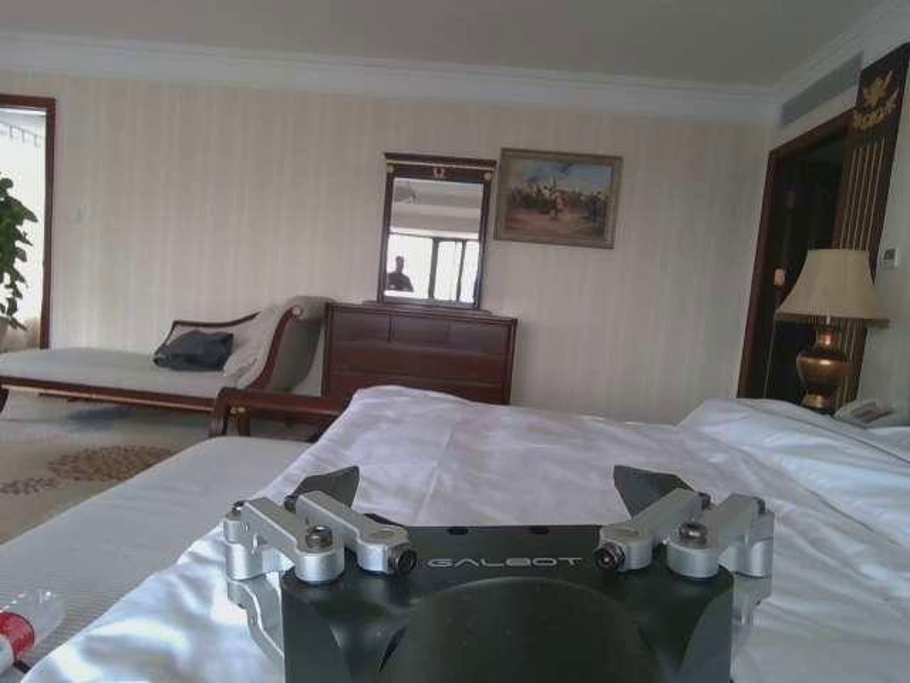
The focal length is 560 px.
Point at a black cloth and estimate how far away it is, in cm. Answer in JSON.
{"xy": [201, 352], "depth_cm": 331.1}
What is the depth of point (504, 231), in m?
3.73
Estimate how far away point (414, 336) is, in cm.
333.6
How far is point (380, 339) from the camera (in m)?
3.35
